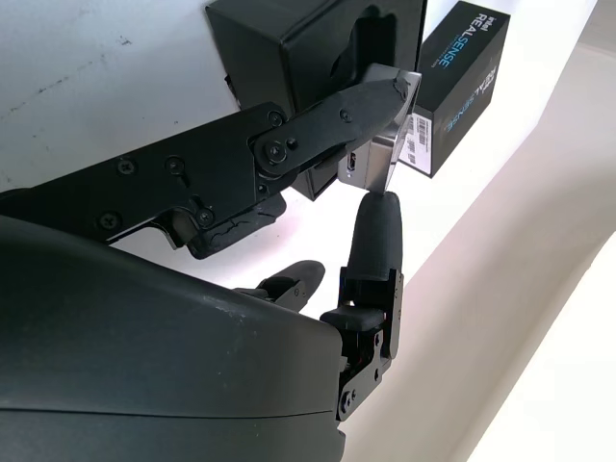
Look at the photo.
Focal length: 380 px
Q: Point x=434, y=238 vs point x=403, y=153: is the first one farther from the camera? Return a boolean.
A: True
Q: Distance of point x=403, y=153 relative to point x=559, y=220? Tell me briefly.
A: Approximately 893 millimetres.
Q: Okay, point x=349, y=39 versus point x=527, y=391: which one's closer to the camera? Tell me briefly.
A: Should be point x=349, y=39.
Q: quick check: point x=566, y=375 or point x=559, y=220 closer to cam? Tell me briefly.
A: point x=566, y=375
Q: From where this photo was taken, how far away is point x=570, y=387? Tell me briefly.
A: Estimated at 681 millimetres.
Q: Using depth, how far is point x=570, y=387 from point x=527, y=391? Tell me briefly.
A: Estimated: 73 millimetres.
